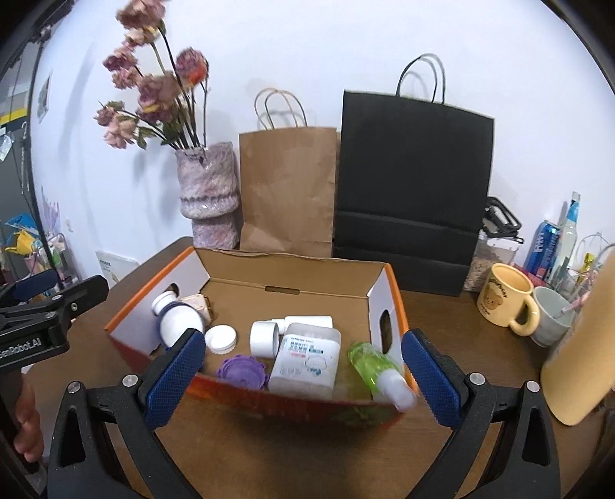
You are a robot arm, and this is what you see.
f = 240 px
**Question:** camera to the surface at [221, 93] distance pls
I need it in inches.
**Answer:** Around 16.3 inches

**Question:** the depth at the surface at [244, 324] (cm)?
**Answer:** Around 31.9 centimeters

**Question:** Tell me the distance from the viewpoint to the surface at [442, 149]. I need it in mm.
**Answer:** Around 282 millimeters

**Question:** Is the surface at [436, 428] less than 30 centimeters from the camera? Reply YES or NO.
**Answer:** YES

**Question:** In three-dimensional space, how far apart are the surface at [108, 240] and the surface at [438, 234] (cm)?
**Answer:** Around 117.6 centimeters

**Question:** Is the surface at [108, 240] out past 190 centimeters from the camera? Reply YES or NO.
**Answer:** NO

